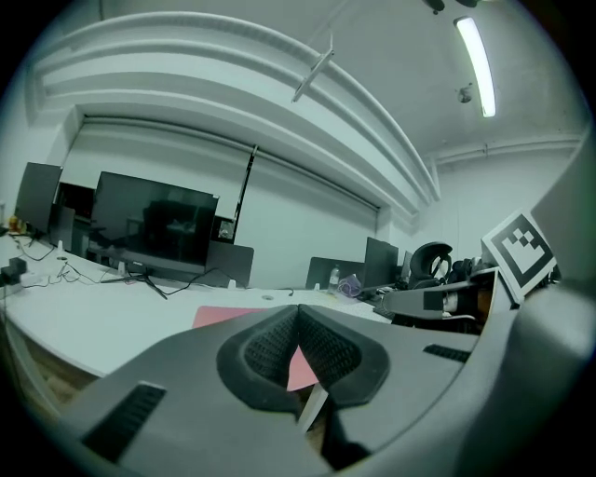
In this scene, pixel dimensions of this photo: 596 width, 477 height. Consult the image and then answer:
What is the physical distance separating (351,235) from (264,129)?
1414 millimetres

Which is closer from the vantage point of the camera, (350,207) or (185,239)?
(185,239)

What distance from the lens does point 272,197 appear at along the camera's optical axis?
1.18 meters

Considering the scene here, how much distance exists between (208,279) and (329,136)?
142.3 cm

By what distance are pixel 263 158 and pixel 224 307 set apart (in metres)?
1.17

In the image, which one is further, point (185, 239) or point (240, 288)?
point (240, 288)

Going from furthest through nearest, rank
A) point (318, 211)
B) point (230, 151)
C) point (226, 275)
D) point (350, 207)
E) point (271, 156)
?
point (350, 207)
point (318, 211)
point (271, 156)
point (230, 151)
point (226, 275)

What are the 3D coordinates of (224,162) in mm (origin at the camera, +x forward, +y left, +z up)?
(993, 593, 602)

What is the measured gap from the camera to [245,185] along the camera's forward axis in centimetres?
107.2

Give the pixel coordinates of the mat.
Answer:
(223, 317)

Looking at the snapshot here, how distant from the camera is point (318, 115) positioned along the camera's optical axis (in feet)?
3.33

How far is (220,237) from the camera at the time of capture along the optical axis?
3.260 feet

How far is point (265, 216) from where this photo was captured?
3.789 ft

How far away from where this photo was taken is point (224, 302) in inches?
23.38

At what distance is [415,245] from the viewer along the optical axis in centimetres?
224.8

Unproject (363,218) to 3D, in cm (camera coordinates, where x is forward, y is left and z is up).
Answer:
(178.3, -86.7, 24.8)

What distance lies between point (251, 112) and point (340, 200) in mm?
1240

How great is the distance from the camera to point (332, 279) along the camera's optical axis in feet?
3.41
